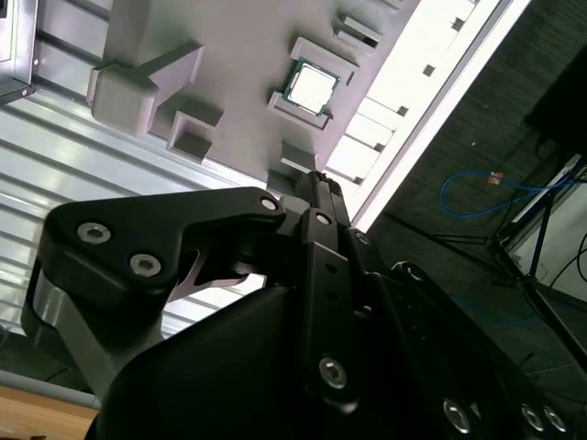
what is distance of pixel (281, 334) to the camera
Approx. 0.076 m.
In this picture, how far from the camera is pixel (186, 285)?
Approx. 0.100 m.
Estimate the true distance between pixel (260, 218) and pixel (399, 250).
Approx. 1.441 m.
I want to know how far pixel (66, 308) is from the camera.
Approx. 0.074 m.
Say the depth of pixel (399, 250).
Approx. 1.474 m.
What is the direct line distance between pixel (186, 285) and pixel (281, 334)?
Approx. 0.037 m.
